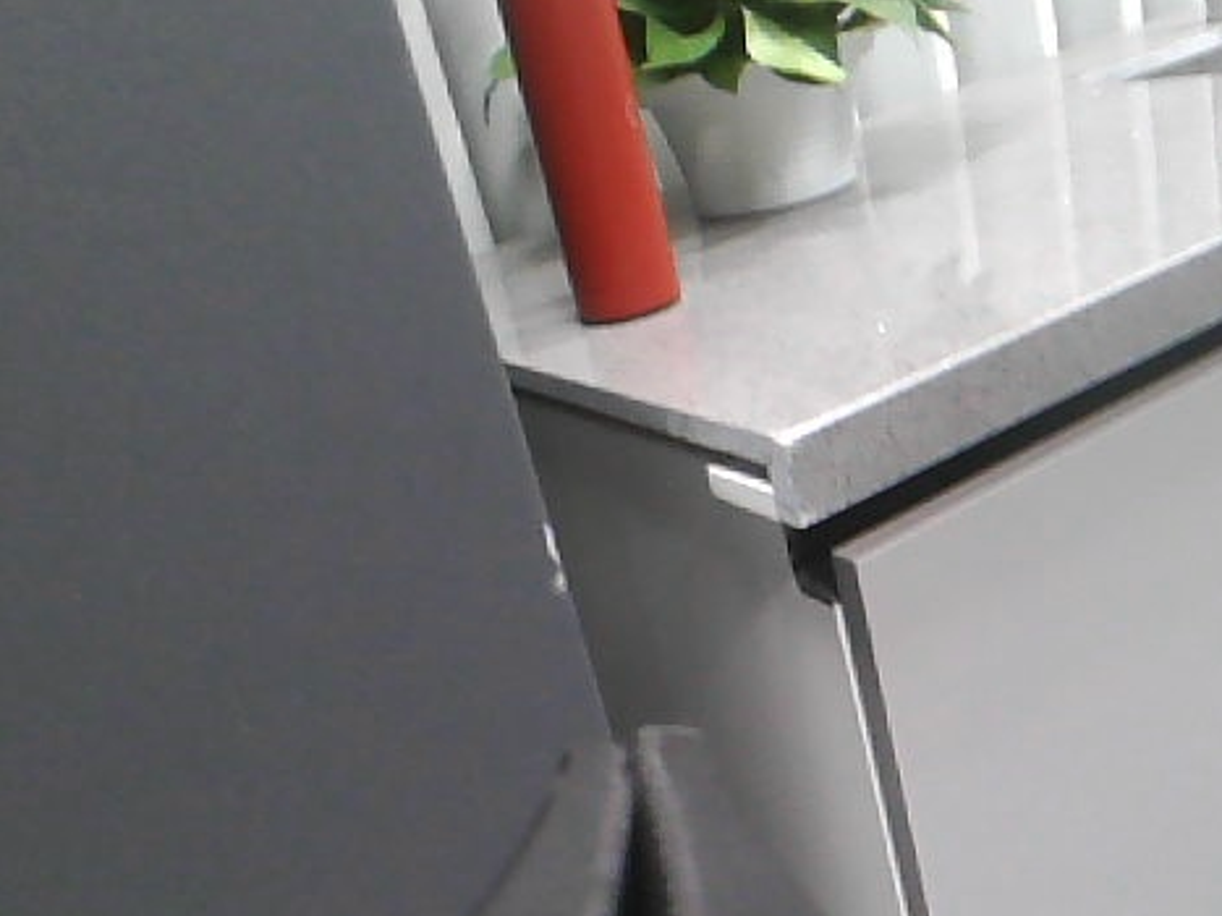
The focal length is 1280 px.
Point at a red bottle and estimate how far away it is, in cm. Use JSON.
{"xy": [579, 105], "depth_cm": 81.0}
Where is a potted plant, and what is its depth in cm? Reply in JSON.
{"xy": [744, 14], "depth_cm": 93.2}
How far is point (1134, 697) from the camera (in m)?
0.751
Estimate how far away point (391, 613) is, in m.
0.440
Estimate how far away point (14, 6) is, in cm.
33.7
